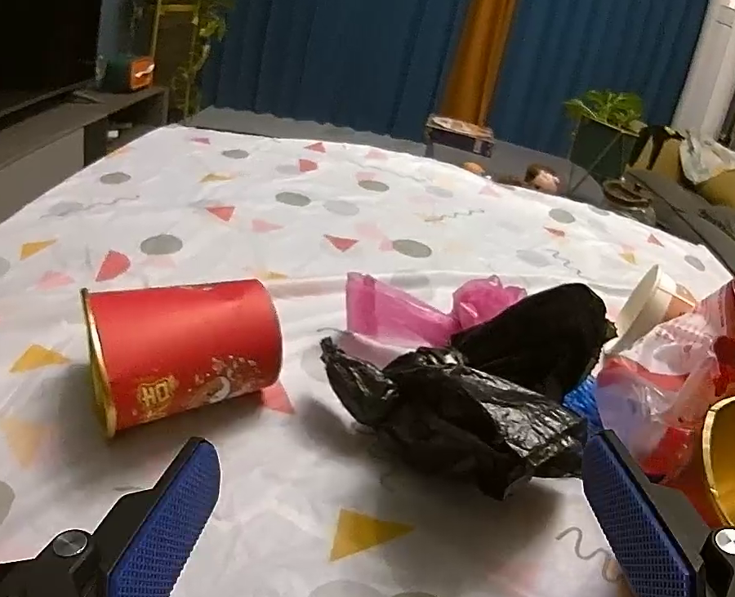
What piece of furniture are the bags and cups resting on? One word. Table
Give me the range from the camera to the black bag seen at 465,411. The depth of the black bag seen at 465,411 is 0.17 m.
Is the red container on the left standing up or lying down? Lying on its side
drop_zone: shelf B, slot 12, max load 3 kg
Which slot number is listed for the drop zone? Slot 12
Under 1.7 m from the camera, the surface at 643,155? no
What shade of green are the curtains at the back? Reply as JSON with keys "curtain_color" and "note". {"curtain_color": "blue", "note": "the curtains aren't green; they're dark blue with an orange-brown section"}
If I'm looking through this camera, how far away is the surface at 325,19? In this image, the depth of the surface at 325,19 is roughly 2.81 m.
